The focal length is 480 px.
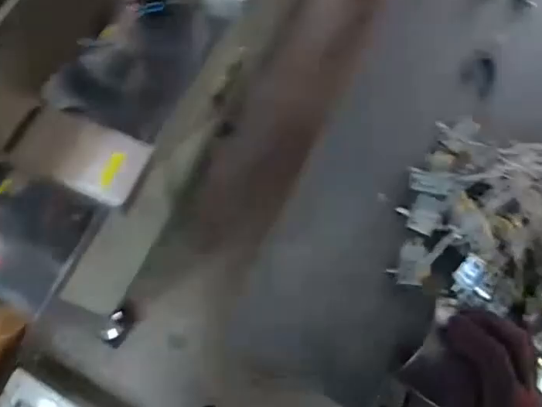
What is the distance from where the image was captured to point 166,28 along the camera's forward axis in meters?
0.739

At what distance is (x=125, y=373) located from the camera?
118.7 cm

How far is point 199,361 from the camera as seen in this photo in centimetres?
127.5

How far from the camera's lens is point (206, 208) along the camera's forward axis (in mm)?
1262

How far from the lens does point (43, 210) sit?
0.622m

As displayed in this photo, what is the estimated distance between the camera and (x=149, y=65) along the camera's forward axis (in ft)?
2.482
